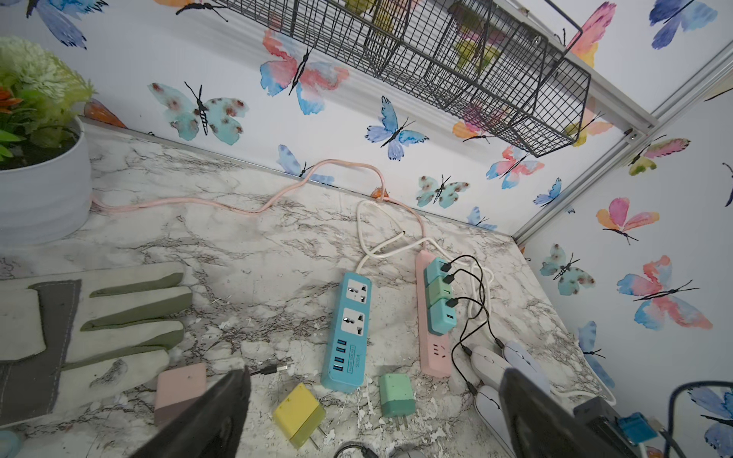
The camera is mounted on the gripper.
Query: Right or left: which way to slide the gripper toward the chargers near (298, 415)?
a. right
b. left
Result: b
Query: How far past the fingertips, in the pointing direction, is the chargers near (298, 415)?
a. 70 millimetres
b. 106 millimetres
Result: b
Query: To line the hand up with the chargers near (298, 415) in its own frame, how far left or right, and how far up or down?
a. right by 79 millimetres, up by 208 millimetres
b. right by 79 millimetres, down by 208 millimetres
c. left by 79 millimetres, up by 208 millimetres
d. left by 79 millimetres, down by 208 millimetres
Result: d
